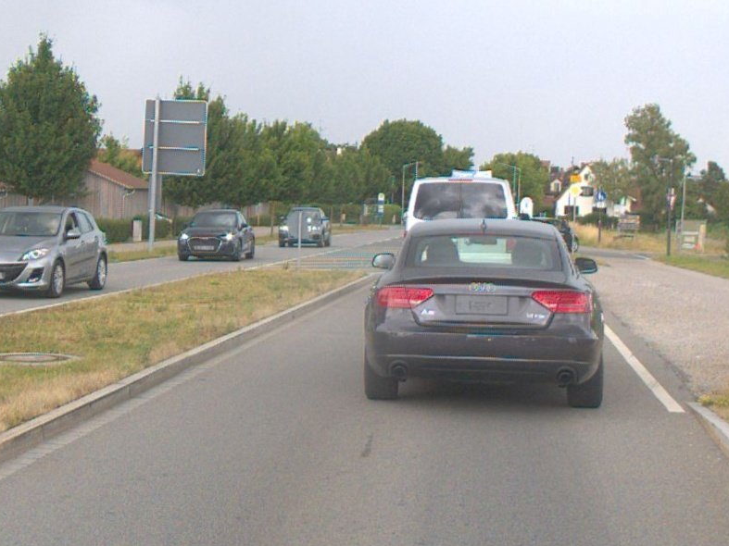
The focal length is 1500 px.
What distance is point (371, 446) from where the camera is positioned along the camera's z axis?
31.8 ft

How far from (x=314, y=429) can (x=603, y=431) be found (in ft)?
6.57

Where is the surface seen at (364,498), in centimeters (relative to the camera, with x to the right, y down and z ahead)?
(-1, 113, 802)

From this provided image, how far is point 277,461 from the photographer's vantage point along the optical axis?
29.5 feet

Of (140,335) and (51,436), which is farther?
(140,335)

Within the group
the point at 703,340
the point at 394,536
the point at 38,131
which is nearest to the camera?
the point at 394,536

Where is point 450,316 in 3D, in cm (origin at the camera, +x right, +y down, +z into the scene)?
(61, 29, 1100)

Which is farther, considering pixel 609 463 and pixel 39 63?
pixel 39 63

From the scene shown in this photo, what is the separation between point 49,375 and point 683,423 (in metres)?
4.91

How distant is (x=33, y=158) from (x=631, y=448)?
3906 centimetres

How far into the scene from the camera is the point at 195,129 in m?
58.7

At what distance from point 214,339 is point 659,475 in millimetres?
7597

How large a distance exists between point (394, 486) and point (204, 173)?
5086 centimetres

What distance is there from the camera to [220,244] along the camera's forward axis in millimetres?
42687

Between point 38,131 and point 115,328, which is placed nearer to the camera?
point 115,328

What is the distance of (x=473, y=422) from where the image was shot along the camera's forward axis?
10875mm

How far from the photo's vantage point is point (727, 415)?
1120 cm

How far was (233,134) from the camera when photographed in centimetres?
7149

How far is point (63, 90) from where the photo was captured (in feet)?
155

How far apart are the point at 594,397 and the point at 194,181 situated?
59858 millimetres

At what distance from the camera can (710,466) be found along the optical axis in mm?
9297

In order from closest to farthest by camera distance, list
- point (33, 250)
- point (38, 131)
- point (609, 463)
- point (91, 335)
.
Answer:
point (609, 463) → point (91, 335) → point (33, 250) → point (38, 131)

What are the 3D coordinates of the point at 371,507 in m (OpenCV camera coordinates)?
(0.03, 1.13, 7.73)
